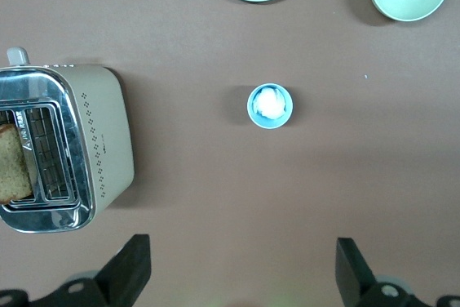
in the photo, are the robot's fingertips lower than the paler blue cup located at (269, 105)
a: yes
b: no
a
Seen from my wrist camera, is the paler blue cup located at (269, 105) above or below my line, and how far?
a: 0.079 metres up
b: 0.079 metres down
a
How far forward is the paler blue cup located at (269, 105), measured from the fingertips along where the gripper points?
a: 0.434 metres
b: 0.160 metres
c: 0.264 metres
a
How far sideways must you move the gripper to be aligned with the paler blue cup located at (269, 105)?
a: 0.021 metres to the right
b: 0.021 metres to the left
a
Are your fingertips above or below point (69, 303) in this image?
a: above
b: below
a
